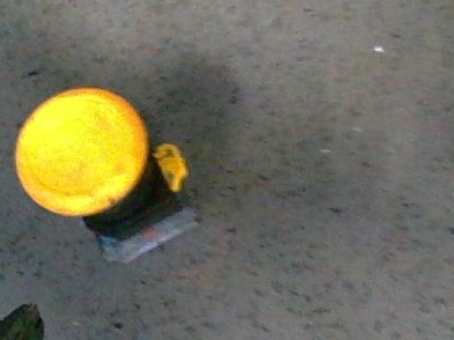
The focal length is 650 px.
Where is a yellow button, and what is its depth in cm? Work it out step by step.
Location: (83, 148)
Opposite edges: (34, 200), (129, 104)
Size in pixels = √((129 - 34)² + (200 - 104)²) = 135 px
Physical size ≈ 3.8 cm
Distance from the camera = focal length · physical size / size in pixels = 650 · 3.8 / 135 = 18.3 cm
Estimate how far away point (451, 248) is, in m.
0.23
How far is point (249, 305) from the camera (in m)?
0.23
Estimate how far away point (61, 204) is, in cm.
17.7
